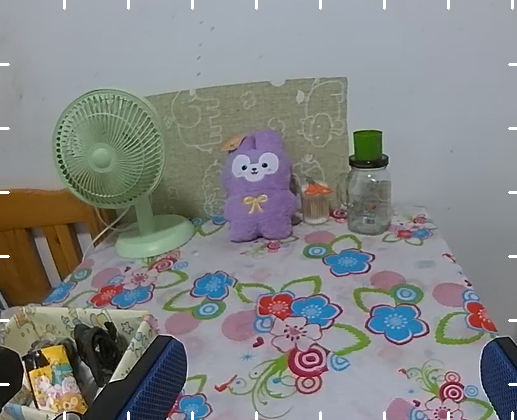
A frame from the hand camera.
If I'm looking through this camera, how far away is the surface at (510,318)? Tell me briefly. Roughly 35.2 inches.
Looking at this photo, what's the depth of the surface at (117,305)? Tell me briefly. 23.1 inches from the camera.
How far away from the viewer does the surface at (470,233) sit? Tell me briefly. Estimated at 32.4 inches.
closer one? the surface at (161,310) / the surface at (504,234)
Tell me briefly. The surface at (161,310), it seems.
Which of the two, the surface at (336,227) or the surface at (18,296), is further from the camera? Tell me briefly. the surface at (18,296)
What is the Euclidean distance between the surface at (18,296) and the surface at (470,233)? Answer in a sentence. That's roughly 50.9 inches.
